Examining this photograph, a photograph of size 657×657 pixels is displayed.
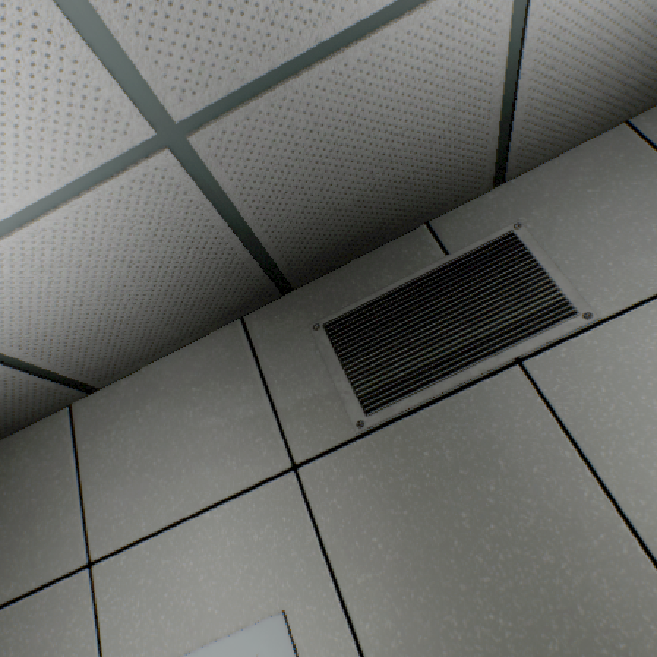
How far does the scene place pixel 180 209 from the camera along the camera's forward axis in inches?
54.9

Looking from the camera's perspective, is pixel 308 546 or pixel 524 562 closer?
pixel 524 562

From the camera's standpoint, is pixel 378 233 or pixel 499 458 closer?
pixel 499 458

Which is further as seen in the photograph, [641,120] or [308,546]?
[641,120]

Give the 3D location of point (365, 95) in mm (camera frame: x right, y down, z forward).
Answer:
(101, -668, 1313)

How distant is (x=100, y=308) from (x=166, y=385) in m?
0.55

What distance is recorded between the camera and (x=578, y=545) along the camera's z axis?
153 centimetres

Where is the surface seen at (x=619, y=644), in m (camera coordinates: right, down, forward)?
(0.82, 0.89, 1.43)

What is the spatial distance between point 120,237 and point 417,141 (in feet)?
3.34

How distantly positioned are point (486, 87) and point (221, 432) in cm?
159

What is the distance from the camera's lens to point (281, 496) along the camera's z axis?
70.1 inches

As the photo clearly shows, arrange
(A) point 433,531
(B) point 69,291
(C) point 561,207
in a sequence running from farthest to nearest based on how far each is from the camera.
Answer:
(C) point 561,207 → (A) point 433,531 → (B) point 69,291

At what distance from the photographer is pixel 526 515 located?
1.58 m

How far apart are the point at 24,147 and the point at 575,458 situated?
1.83 meters

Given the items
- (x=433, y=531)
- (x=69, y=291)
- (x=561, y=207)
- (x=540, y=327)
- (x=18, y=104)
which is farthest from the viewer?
(x=561, y=207)

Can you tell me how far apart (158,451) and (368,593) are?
0.98 meters

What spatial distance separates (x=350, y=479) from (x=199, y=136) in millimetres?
1261

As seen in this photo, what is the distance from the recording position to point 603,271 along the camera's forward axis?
5.90ft

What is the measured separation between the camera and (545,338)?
5.74ft

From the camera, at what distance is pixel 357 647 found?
156cm

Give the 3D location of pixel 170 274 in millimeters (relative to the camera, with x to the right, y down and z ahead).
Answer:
(-567, -195, 1630)

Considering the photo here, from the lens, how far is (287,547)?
1716 millimetres

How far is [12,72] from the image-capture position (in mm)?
898
